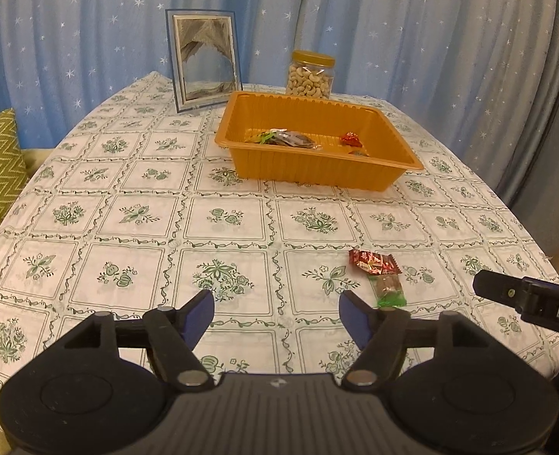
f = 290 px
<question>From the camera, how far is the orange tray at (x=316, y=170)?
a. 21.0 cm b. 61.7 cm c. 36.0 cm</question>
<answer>c.</answer>
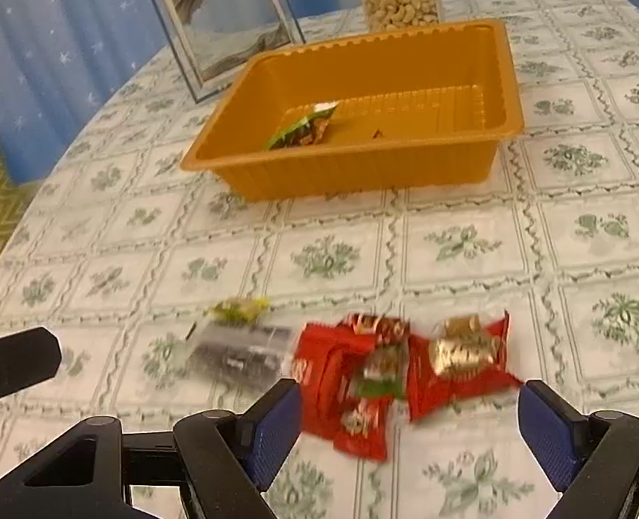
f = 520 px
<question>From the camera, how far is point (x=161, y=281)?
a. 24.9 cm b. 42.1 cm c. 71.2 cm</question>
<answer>b.</answer>
